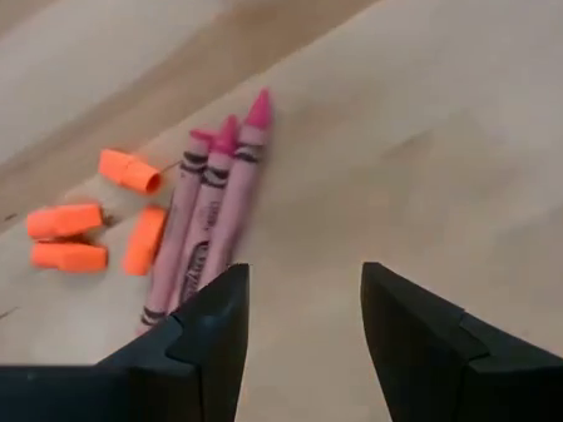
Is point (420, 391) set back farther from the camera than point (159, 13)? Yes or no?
No.
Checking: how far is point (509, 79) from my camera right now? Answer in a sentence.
The depth at point (509, 79) is 5.2 inches.
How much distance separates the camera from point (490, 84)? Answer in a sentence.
Point (490, 84) sits 5.2 inches from the camera.
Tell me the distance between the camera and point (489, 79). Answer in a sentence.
Point (489, 79) lies at roughly 5.2 inches from the camera.
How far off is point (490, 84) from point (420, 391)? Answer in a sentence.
The straight-line distance between point (420, 391) and point (490, 84) is 4.1 inches.
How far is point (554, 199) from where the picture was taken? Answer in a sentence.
The distance between the camera and point (554, 199) comes out to 5.5 inches.
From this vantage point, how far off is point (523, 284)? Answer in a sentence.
In camera coordinates, point (523, 284) has a depth of 5.7 inches.
